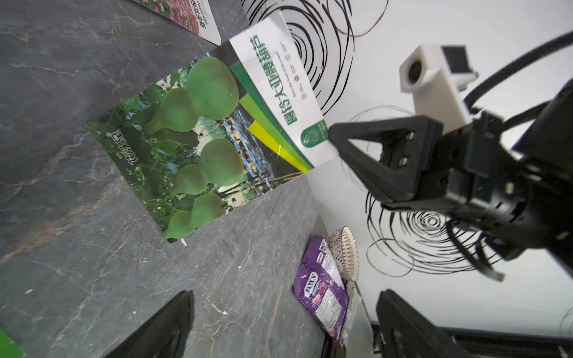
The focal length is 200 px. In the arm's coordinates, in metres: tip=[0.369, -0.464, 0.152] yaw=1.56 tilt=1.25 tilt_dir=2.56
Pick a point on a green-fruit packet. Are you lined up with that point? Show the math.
Green-fruit packet: at (198, 145)
Where the gripper would land if lowered straight down: (137, 292)
Offset right in the picture: about -0.015 m (as if seen from straight overhead; perspective puts the point's pixel right of the landing spot)
Offset up in the picture: about 0.099 m
Picture right, in the arm's axes = (cos(yaw), sin(yaw)) = (cos(1.56), sin(1.56)) = (0.011, 1.000)
Picture up, in the arm's axes = (-sin(yaw), cos(yaw)) = (-1.000, 0.011)
Move = offset right * picture right + offset up * picture up = -0.015 * (0.011, 1.000) + 0.099 * (-1.000, 0.011) = (-0.099, -0.014) m
Goal = tip + move = (0.369, -0.464) + (-0.099, -0.014) = (0.270, -0.478) m
Distance to move = sqrt((-0.099)^2 + (-0.014)^2) = 0.100 m
Lined up (within 0.02 m)? 0.100 >= 0.02, so no
